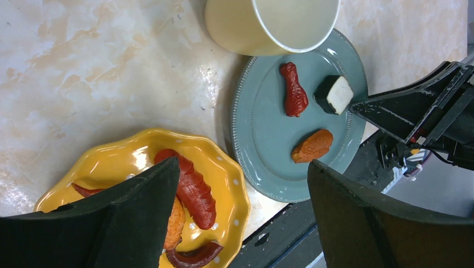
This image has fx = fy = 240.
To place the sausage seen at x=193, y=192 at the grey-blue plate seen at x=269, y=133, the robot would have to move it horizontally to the right in the image.
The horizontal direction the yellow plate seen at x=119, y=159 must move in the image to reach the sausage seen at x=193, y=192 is right.
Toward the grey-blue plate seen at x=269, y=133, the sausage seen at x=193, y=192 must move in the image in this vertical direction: up.
